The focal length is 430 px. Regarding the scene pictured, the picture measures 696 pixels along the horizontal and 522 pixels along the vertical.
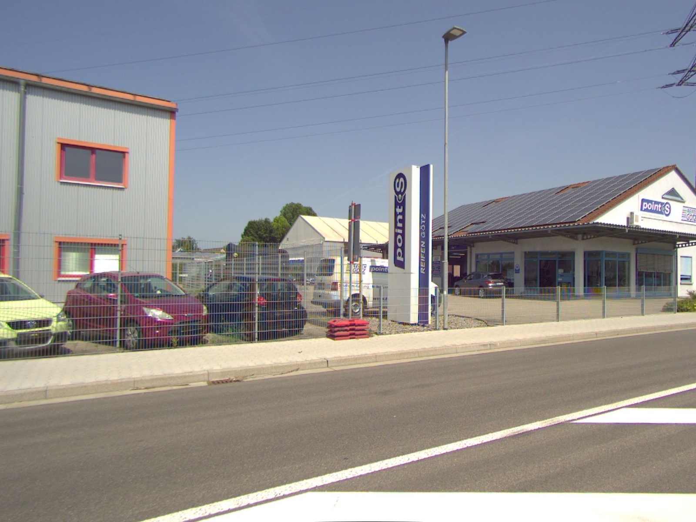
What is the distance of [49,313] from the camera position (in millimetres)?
8154

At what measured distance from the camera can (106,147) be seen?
607 inches

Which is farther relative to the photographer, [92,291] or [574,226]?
[574,226]

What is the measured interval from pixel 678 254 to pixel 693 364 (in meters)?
28.2

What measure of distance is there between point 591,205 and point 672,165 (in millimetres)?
9018

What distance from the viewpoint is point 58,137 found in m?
14.7

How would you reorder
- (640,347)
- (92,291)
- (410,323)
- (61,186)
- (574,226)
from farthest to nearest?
(574,226), (61,186), (410,323), (640,347), (92,291)

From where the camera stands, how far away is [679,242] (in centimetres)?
2884

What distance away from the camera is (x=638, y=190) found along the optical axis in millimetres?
26501

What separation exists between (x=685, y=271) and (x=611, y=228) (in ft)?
43.1

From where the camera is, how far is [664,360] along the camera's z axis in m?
7.20

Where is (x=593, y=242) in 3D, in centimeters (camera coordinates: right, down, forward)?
(1432, -102, 2416)

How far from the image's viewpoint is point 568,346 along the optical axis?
905cm

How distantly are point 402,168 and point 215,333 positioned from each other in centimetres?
681

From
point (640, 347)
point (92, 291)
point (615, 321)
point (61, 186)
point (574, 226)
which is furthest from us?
point (574, 226)

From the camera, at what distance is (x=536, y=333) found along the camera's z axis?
10.3 meters

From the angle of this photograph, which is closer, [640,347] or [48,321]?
[48,321]

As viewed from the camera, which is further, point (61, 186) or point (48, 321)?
point (61, 186)

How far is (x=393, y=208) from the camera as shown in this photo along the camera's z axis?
12893 mm

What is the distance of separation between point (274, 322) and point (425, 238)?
4995 mm

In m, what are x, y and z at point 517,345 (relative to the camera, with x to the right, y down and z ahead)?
(3.68, 1.76, 9.09)

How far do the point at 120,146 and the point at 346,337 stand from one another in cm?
1146

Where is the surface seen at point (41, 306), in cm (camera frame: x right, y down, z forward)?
(-561, 81, 821)
